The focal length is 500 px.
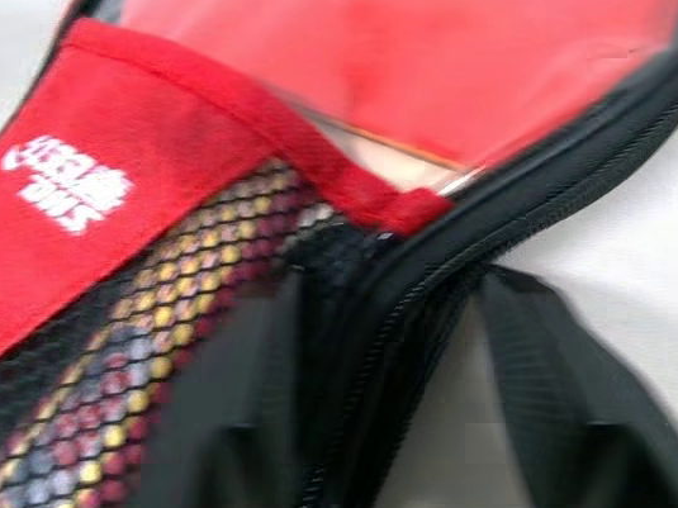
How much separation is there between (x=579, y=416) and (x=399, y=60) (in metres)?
0.081

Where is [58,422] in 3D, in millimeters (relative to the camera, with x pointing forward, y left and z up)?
(89, 50, -30)

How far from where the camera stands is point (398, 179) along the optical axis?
0.320 ft

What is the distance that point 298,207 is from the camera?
0.313 ft

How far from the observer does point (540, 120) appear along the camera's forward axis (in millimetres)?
95

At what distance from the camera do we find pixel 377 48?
11.4cm

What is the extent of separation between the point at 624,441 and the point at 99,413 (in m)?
0.082

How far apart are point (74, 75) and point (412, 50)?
8.1cm

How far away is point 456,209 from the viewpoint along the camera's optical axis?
0.296 ft

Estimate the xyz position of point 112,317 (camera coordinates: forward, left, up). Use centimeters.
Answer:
(8.9, 4.1, -1.1)

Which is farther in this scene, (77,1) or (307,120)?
(77,1)

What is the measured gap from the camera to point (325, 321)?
8.9 centimetres

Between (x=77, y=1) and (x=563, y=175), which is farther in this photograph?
(x=77, y=1)

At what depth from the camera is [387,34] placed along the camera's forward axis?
116mm

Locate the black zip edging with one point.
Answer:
(380, 355)

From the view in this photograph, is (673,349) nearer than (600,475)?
No

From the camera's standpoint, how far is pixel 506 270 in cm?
8.7

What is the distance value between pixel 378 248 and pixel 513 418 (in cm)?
3.6
